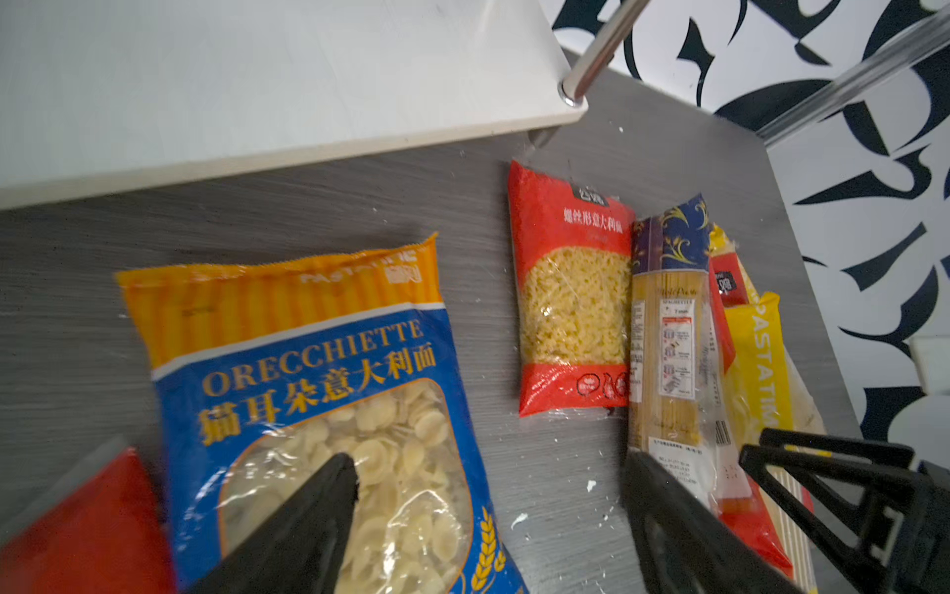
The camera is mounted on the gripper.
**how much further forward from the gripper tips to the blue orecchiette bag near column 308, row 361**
8.7 centimetres

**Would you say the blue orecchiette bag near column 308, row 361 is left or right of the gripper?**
left

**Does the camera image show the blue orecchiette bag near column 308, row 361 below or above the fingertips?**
above

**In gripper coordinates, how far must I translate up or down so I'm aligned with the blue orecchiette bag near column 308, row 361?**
3.2 centimetres down

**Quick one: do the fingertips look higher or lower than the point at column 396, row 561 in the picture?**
higher

